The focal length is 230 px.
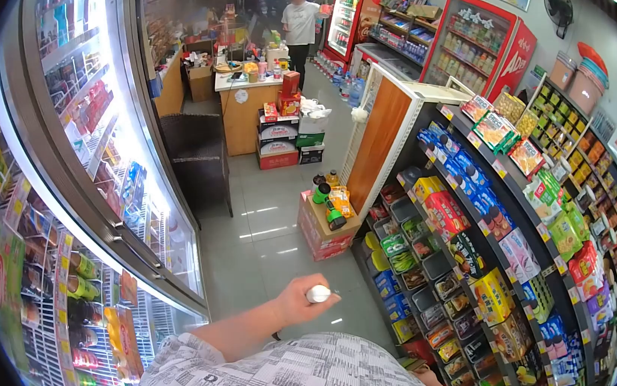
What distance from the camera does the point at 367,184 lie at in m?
1.34

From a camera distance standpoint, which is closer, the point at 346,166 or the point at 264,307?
the point at 264,307

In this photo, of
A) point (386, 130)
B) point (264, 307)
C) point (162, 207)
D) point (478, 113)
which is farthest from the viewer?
point (162, 207)

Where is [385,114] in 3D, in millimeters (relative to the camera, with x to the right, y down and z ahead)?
(367, -377, 1022)

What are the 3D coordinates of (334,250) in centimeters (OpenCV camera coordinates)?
(19.6, 44.3, 174.5)

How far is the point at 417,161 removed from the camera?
120.1cm

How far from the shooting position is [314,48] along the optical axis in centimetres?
466.4

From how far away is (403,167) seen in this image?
1182 millimetres

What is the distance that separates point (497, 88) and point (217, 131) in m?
2.66

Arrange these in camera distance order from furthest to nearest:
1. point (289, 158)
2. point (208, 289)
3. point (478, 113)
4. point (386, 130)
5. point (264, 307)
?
point (289, 158) > point (208, 289) > point (386, 130) > point (478, 113) > point (264, 307)

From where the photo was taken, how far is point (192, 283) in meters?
1.34

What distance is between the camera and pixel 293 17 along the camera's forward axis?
2.37m

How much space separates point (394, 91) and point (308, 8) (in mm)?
2333

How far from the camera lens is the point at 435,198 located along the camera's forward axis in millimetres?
976

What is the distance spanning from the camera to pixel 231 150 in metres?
2.35

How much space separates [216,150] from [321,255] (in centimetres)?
120.2

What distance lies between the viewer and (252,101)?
197.4 centimetres

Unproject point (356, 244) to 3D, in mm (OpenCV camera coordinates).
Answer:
(389, 421, 1832)

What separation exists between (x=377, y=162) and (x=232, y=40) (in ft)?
8.94

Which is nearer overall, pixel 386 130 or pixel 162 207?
pixel 386 130

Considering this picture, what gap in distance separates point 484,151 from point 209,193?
6.523 feet

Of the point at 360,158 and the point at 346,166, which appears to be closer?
the point at 360,158

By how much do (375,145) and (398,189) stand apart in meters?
0.29
